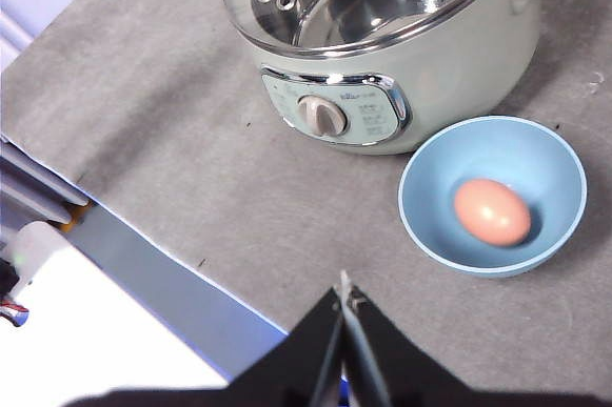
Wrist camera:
Planning a pinch grasp on the plate located at <432, 182>: how wide is it? In cm, please. Tell me briefly. -> 12.1 centimeters or so.
Estimate the distance between the camera and the brown egg located at <491, 211>. In cm, please. Tell me briefly. -> Roughly 33.0 centimeters from the viewpoint.
depth from camera for the plate located at <432, 182>
In cm, please. Tell me briefly. -> 36.4 centimeters from the camera.
